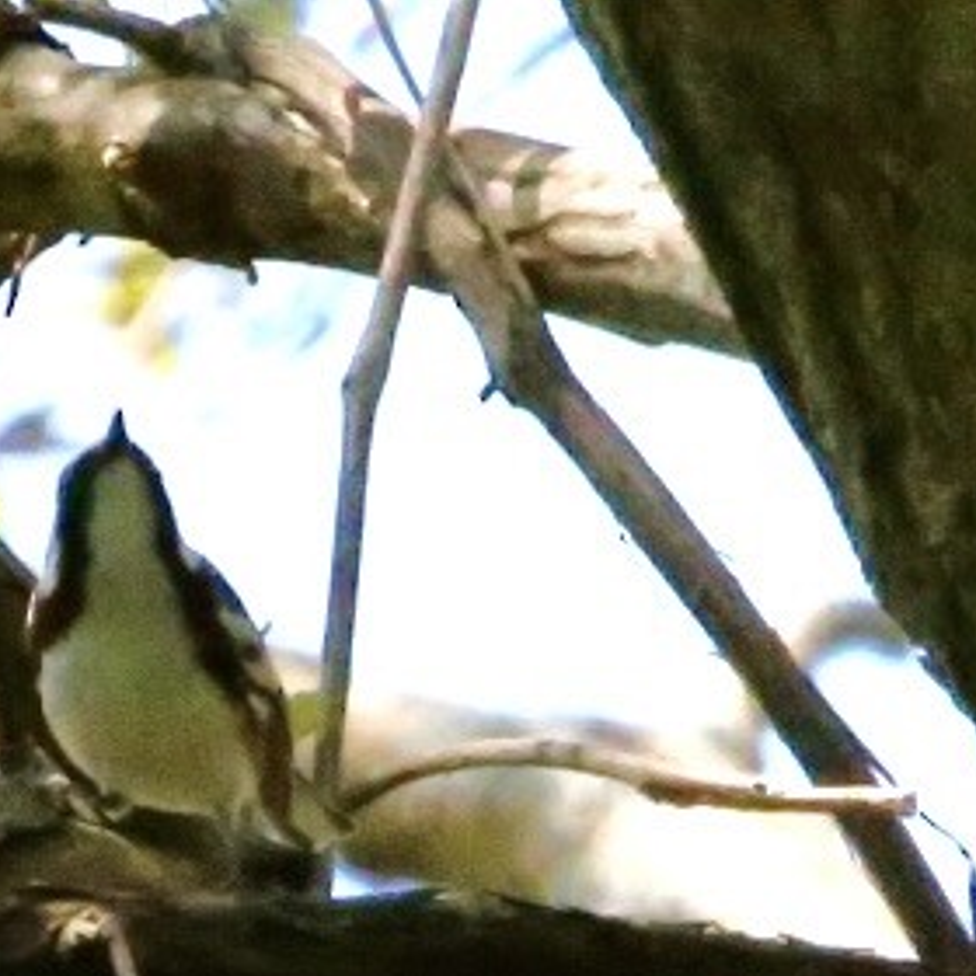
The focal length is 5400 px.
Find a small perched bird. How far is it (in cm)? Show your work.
Location: (155, 657)
Edges: (67, 468), (238, 834)
Size in the image = √((238 − 67)² + (834 − 468)²) = 404 px
Real size ≈ 10.3 cm
Depth = focal length × real size ÷ size in the image = 5400 × 10.3 ÷ 404 = 137.7 cm
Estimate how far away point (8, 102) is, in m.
1.468
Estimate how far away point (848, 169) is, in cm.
87.7
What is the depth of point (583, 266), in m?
1.409
